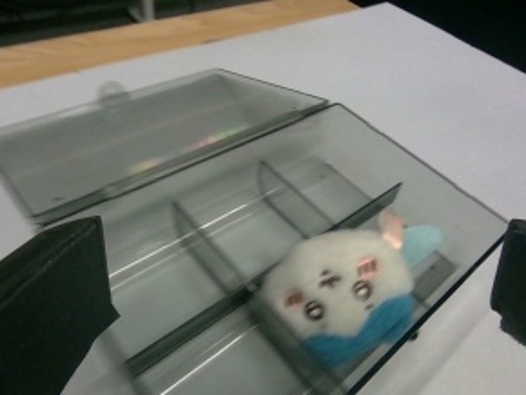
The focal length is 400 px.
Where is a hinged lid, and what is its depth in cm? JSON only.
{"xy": [142, 136], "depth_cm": 26.3}
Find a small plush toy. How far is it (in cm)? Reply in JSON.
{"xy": [345, 292], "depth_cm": 15.9}
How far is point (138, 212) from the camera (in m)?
0.188
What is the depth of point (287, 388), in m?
0.169
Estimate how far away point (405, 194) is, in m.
0.231
